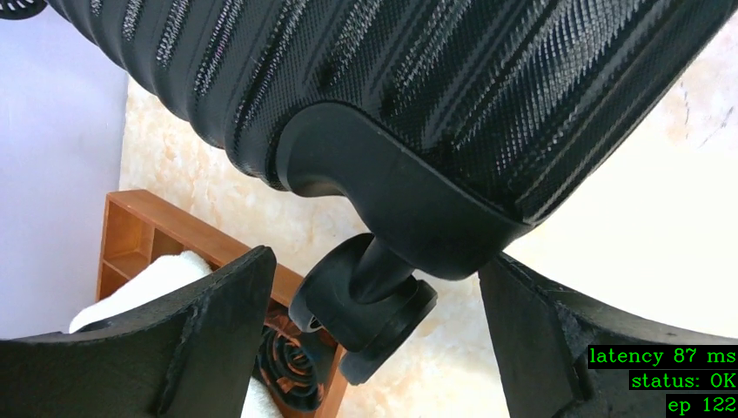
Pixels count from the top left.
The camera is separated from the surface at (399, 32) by 8.1 centimetres.
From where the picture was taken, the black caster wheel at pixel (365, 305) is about 14.5 centimetres away.
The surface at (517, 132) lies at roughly 8.2 centimetres from the camera.
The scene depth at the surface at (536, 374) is 9.8 centimetres.
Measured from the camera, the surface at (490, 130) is 8.3 centimetres away.
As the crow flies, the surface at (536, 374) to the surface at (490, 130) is 6.5 centimetres.
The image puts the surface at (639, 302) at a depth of 27.3 centimetres.
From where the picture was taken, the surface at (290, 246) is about 39.9 centimetres away.
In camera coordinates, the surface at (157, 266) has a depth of 35.7 centimetres.
